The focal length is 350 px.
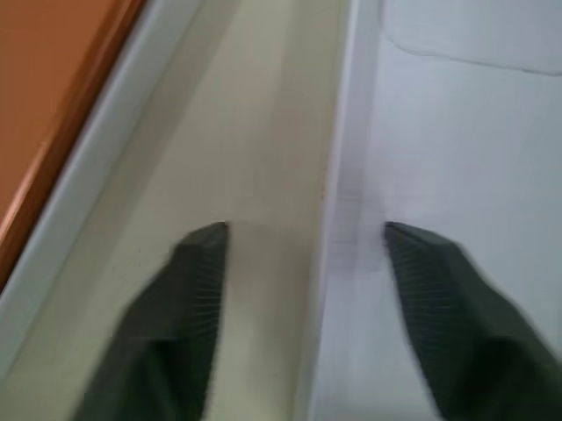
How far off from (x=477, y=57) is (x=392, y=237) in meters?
0.069

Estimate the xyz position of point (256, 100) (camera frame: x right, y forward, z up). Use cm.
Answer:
(-0.6, 10.7, 3.4)

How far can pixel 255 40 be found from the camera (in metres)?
0.109

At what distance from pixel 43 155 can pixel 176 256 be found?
0.039m

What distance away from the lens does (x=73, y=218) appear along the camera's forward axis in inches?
3.64

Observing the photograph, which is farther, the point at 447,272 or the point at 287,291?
the point at 287,291

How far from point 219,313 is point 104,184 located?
5.1 cm

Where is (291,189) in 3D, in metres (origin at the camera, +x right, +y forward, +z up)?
(0.005, 0.105, 0.006)

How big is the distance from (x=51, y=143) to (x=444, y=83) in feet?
0.372

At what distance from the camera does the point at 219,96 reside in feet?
0.349

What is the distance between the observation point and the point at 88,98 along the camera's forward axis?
8.1cm

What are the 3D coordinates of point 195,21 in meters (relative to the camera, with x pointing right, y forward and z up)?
(-0.025, 0.106, 0.058)

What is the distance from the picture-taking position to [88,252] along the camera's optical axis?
0.099 m

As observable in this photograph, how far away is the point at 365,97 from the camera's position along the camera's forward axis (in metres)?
0.103

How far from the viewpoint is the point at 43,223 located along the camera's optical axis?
8.4cm

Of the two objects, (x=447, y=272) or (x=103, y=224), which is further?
(x=103, y=224)

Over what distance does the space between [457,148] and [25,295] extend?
0.431ft

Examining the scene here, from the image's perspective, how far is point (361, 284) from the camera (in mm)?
101

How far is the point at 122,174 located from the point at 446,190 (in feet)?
0.323

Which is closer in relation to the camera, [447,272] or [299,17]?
[447,272]

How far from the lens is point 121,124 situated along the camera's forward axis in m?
0.094
